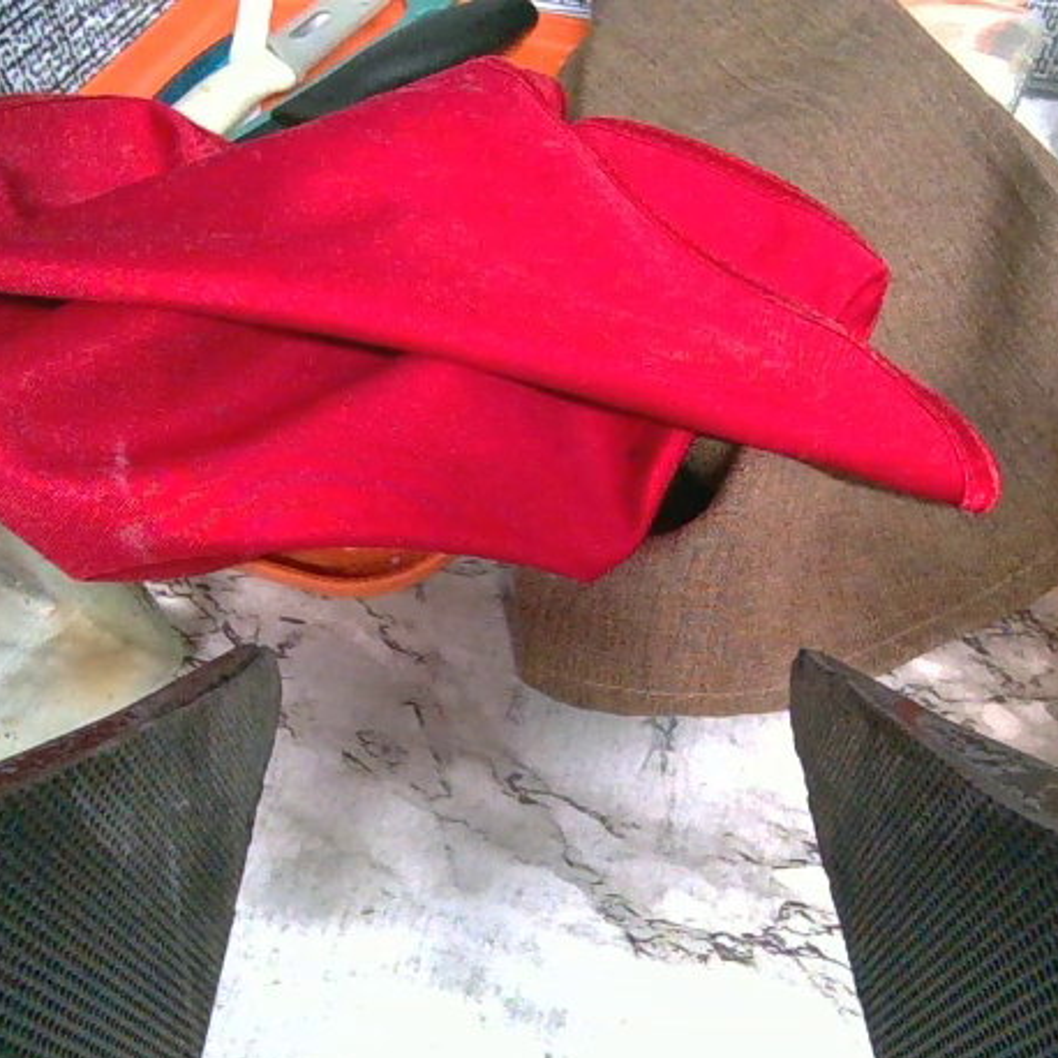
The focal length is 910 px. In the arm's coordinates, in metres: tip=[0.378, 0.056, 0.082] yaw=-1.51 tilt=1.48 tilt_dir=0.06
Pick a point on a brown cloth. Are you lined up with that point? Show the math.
Brown cloth: at (835, 93)
Spot straight below the gripper: (502, 819)
Gap right in the picture: about 0.099 m
Gap up in the picture: about 0.212 m
Picture right, in the arm's axes = (cos(yaw), sin(yaw)) = (cos(-1.51), sin(-1.51)) = (0.061, -0.998)
Picture up, in the arm's axes = (-sin(yaw), cos(yaw)) = (0.998, 0.061)
Move = gap right * picture right + gap up * picture up = 0.099 * (0.061, -0.998) + 0.212 * (0.998, 0.061) = (0.218, -0.086) m
Target = tip + move = (0.378, 0.056) + (0.218, -0.086) = (0.596, -0.030) m
Distance to move = sqrt(0.218^2 + (-0.086)^2) = 0.234 m
Lined up (within 0.02 m)? 0.234 >= 0.02, so no
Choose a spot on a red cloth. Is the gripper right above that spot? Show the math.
Red cloth: at (435, 317)
Spot straight below the gripper: (502, 819)
Gap right in the picture: about -0.016 m
Gap up in the picture: about 0.073 m
Picture right, in the arm's axes = (cos(yaw), sin(yaw)) = (cos(-1.51), sin(-1.51)) = (0.061, -0.998)
Picture up, in the arm's axes = (-sin(yaw), cos(yaw)) = (0.998, 0.061)
Move = gap right * picture right + gap up * picture up = -0.016 * (0.061, -0.998) + 0.073 * (0.998, 0.061) = (0.072, 0.020) m
Target = tip + move = (0.378, 0.056) + (0.072, 0.020) = (0.450, 0.076) m
Distance to move = sqrt(0.072^2 + 0.020^2) = 0.075 m
Lined up (within 0.02 m)? 0.075 >= 0.02, so no
